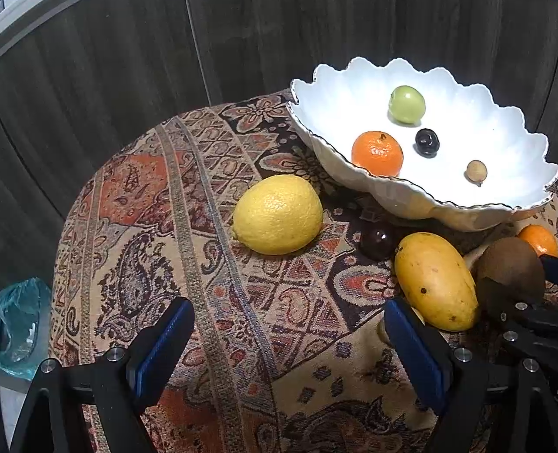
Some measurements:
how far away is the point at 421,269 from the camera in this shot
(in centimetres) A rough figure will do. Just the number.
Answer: 14
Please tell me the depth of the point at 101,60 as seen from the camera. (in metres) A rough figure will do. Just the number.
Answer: 0.30
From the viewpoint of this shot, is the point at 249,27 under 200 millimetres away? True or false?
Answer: false
